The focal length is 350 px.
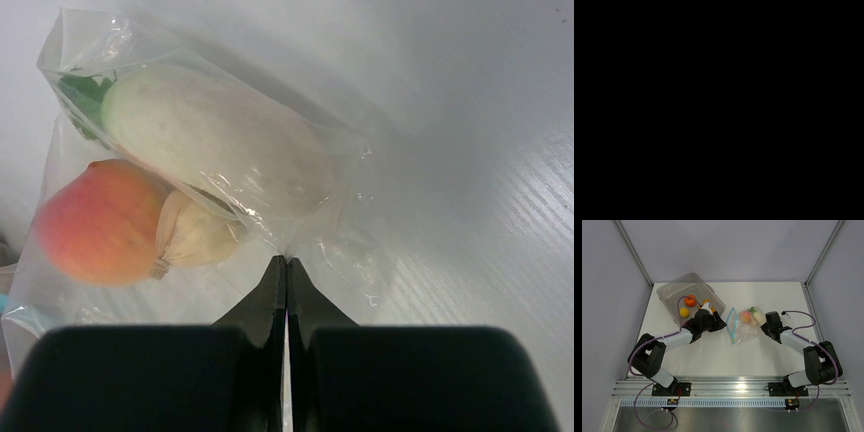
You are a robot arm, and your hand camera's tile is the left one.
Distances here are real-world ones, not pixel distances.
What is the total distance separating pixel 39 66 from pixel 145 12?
0.309 feet

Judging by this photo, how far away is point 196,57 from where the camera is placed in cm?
20.0

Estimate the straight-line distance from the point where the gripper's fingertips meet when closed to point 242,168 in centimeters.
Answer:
4.9

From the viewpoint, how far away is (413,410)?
28 millimetres

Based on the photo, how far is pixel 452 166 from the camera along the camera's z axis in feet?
0.494

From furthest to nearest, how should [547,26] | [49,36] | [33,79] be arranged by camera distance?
[33,79], [49,36], [547,26]

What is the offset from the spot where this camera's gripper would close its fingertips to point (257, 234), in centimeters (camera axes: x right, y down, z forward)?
(-1.6, -1.0, 3.4)

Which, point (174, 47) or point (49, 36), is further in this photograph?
point (49, 36)

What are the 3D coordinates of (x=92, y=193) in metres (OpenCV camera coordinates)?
(-0.104, -0.012, 0.181)

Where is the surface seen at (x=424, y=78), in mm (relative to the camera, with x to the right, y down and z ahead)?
(58, -59, 149)

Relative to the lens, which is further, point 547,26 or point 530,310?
point 530,310

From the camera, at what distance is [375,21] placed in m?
0.154

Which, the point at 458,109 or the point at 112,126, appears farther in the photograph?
the point at 112,126

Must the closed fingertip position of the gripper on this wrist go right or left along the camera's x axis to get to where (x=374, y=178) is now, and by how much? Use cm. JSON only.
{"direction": "right", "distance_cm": 4.1}

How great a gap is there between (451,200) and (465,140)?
0.085 ft

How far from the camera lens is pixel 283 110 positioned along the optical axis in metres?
0.172

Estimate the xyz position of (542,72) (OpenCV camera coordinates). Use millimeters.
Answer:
(95, -54, 130)

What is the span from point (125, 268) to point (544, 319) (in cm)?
19.9

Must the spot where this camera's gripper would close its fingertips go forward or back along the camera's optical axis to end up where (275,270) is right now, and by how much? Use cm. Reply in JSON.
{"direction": "back", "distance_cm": 2.4}

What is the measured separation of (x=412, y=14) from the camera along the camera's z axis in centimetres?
14.6

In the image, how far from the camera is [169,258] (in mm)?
178

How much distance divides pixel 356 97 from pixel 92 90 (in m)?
0.149

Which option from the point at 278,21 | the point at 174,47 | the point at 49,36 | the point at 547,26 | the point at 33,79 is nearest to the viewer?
the point at 547,26

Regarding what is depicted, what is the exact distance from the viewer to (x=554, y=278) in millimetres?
142

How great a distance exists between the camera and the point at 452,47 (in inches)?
5.59

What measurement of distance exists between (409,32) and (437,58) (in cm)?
1.7

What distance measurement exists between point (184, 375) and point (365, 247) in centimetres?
14.8
